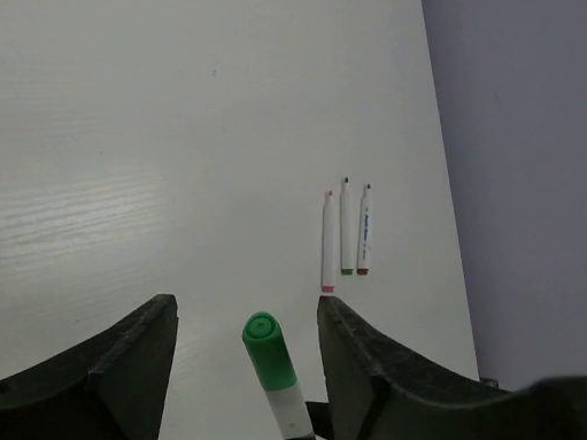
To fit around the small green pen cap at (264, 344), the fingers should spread 1.1 centimetres.
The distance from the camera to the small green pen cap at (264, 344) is 13.7 centimetres.
